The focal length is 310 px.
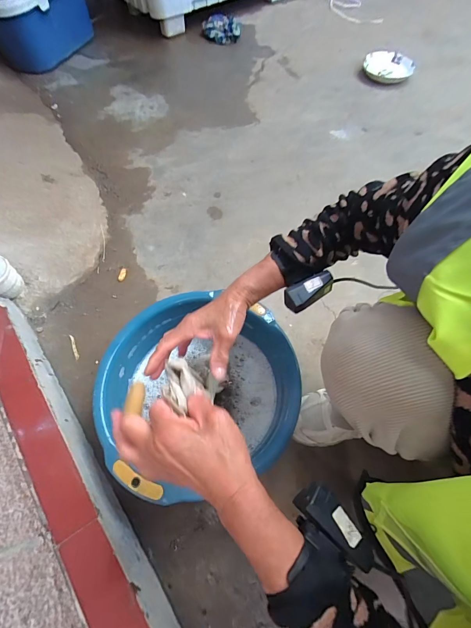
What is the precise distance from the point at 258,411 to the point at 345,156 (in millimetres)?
843

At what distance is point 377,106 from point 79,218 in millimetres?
1073

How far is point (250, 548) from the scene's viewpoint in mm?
238

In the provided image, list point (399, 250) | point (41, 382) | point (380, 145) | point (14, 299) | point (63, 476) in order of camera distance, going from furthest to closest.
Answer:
point (380, 145)
point (14, 299)
point (41, 382)
point (63, 476)
point (399, 250)

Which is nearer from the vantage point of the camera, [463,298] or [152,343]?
[463,298]

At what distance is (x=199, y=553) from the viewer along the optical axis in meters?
0.515

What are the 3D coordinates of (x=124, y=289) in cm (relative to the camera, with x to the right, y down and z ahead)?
(-26.9, -5.8, 75.0)

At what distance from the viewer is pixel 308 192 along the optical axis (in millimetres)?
896

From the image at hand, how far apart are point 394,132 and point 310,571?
123.0 centimetres

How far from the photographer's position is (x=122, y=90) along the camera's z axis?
121.1 cm

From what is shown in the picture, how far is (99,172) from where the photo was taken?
95.3 cm

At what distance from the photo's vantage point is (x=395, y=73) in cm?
116.0

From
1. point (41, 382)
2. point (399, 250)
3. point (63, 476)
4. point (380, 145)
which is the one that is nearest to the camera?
point (399, 250)

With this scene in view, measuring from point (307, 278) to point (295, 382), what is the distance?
202 mm

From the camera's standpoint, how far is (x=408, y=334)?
240mm

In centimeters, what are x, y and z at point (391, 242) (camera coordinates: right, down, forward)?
(17.0, -7.8, 33.8)

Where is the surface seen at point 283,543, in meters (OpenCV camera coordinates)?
(0.035, 0.169, 0.228)

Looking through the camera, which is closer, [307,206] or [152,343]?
[152,343]

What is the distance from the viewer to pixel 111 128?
3.509 feet

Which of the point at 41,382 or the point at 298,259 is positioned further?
the point at 41,382

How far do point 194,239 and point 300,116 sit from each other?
64.6 centimetres

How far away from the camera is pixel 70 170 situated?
0.925 m

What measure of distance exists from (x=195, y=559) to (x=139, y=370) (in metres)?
0.329
